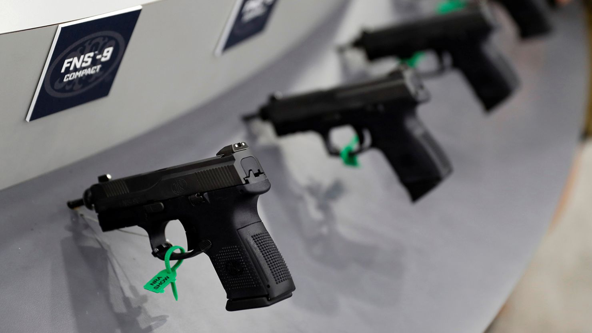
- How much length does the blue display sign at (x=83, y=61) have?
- 13.3 cm
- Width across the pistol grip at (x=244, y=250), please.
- 5.2 cm
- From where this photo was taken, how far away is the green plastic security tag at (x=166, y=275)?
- 69.3 cm
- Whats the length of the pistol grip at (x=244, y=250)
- 9.9 cm
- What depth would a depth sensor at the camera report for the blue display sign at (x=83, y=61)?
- 70.2 cm
